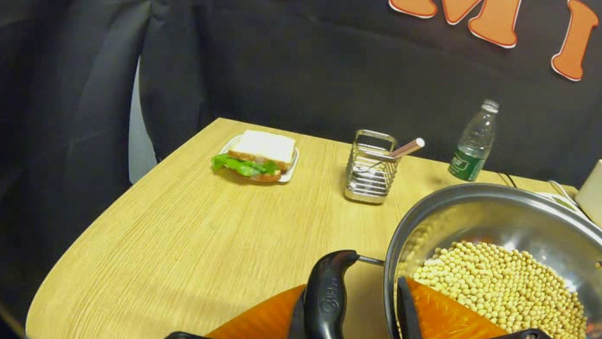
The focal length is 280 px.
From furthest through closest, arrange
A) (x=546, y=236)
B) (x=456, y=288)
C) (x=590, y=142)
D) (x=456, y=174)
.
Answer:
(x=590, y=142) → (x=456, y=174) → (x=546, y=236) → (x=456, y=288)

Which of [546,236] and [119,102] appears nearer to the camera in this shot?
[546,236]

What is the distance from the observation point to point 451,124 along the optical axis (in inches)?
26.58

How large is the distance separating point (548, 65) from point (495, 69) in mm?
205

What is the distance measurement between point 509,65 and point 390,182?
54.3 cm

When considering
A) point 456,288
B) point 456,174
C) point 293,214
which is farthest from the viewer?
point 456,174

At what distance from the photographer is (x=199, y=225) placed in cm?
35.3

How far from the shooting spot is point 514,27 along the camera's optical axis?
1.560 feet

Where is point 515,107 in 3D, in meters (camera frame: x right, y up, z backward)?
(0.614, 0.197, -0.601)

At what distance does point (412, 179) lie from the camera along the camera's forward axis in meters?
0.549

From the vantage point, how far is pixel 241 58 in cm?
70.4

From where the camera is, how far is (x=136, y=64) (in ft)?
2.098

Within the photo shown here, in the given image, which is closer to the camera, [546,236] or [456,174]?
[546,236]

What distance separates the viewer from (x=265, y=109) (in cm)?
77.6

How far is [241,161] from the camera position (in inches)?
17.85

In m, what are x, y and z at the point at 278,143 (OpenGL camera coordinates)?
(-0.042, 0.055, -0.511)

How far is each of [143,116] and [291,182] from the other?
0.602 metres

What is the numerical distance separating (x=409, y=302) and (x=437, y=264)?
0.369ft

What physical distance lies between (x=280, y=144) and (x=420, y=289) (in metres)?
0.418

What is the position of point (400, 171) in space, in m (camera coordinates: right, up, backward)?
(0.215, -0.007, -0.570)

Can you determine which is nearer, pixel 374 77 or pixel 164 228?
pixel 164 228

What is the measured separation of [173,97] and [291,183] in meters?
0.553

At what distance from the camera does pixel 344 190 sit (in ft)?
1.519
